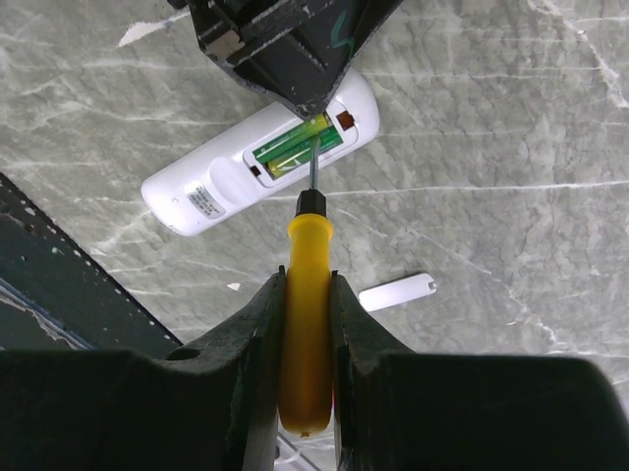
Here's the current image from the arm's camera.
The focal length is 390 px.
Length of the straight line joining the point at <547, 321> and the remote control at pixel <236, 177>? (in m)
around 0.334 m
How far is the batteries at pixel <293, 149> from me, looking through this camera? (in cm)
around 20.8 cm
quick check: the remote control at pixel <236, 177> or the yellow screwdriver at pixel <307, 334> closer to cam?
the yellow screwdriver
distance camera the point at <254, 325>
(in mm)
around 93 mm
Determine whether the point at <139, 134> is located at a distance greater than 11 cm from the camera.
yes
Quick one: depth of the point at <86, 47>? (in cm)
around 18.5 cm
